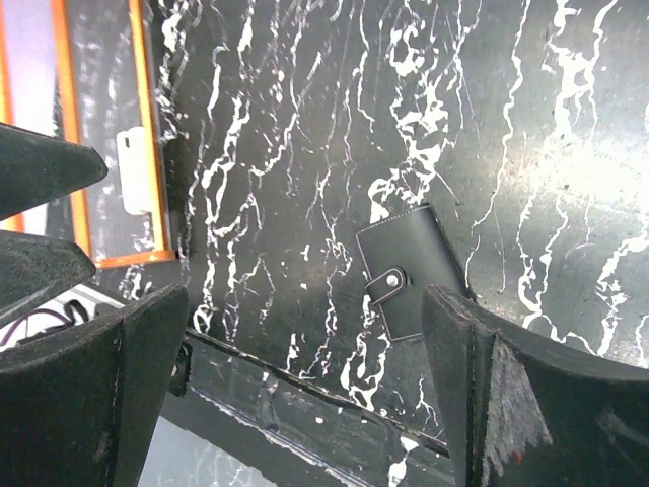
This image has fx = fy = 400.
Which sits closer to the camera, the point at x=322, y=20 or the point at x=198, y=66, in this frame? point at x=322, y=20
Does the point at x=399, y=330 lie beyond 600mm of the camera? no
Work out how far the point at x=399, y=330 is from the point at x=322, y=20. Use millimetres. 301
The point at x=199, y=300 — depth? Use millimetres. 483
The point at x=393, y=44 is it farther from camera than the point at x=175, y=214? no
